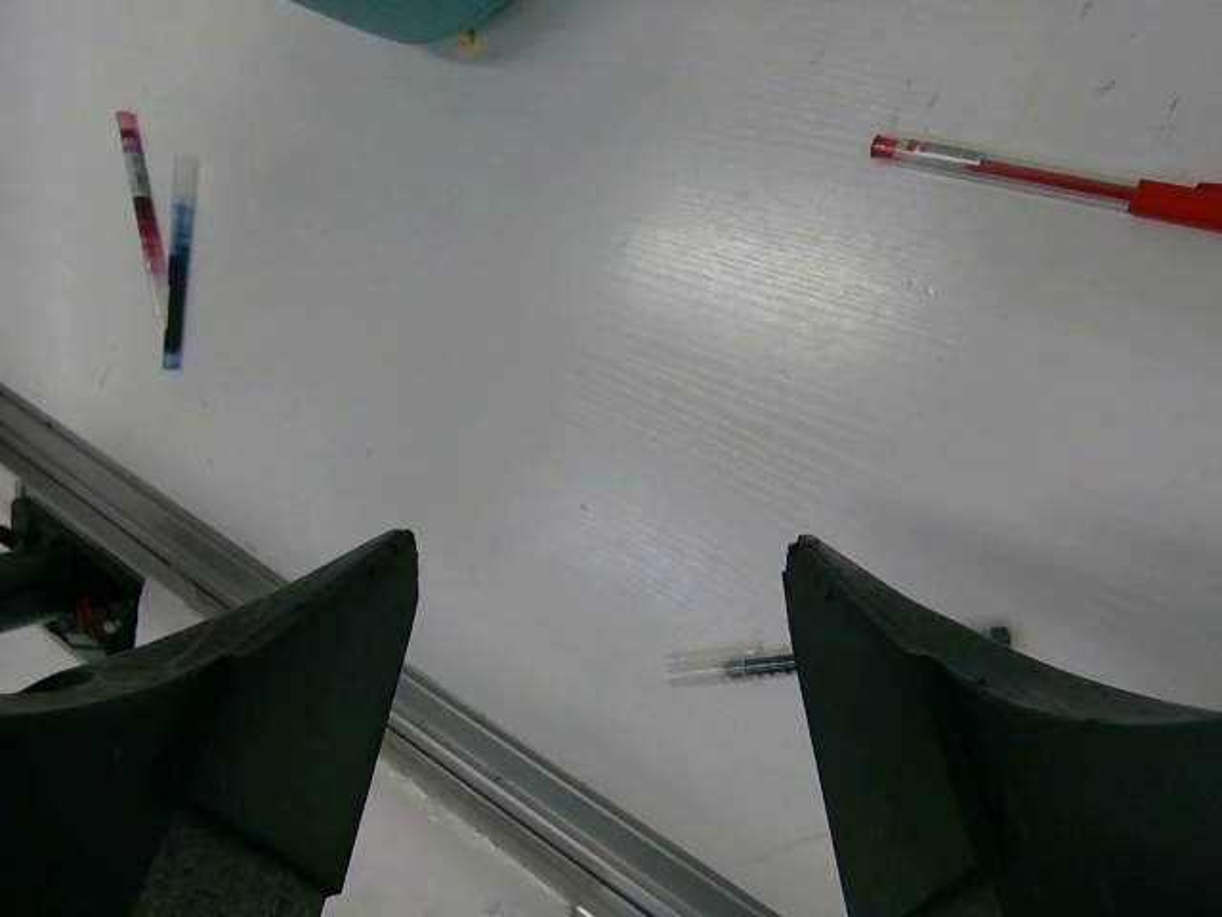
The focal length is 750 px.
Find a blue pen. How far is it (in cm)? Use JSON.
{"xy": [184, 163], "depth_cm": 48.0}
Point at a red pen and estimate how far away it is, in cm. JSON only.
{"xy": [1186, 205], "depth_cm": 22.3}
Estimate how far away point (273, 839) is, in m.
0.091
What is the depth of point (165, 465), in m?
0.538
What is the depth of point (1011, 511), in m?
0.262
